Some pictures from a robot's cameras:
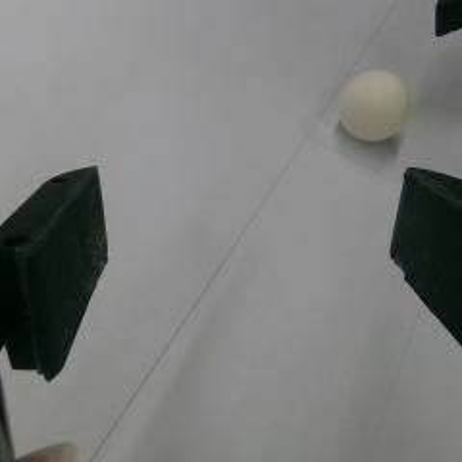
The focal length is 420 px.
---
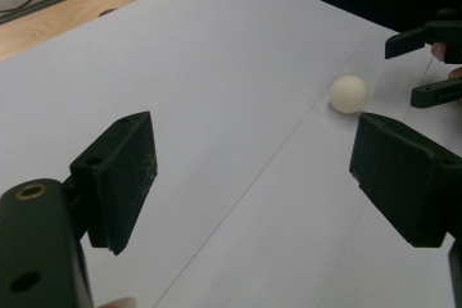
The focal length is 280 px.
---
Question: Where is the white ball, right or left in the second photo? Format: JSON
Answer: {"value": "right"}

